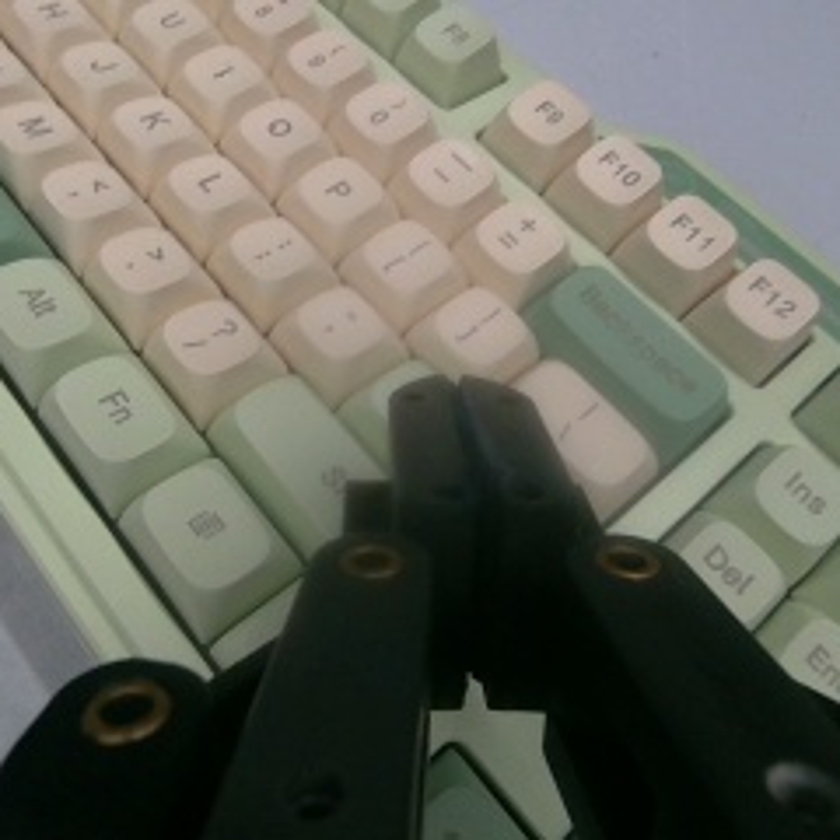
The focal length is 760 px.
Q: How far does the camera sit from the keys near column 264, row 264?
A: 13.0 centimeters
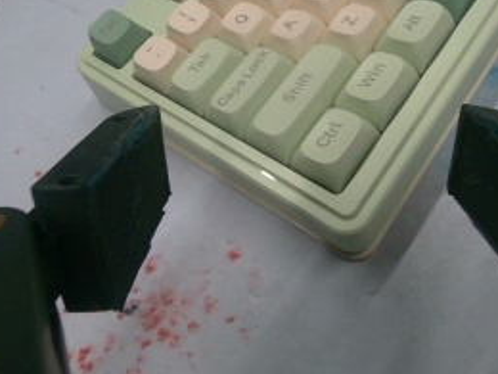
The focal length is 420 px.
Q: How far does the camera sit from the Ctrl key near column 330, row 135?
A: 11.9 centimeters
